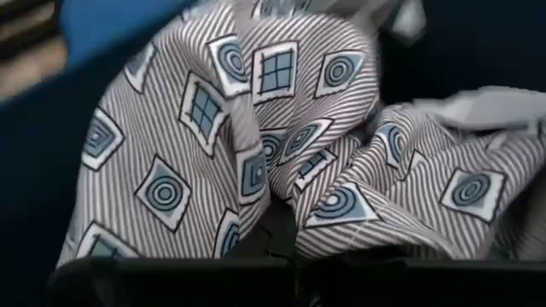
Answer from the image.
farther item, the gown seen at 255,153 vs the point at 58,194 - The point at 58,194.
farther item, the point at 341,226 vs the point at 363,108 - The point at 363,108.
farther item, the point at 164,89 vs the point at 388,40 - The point at 388,40.
estimated 3D distance, the point at 388,40 to the gown seen at 255,153 - 227 millimetres.
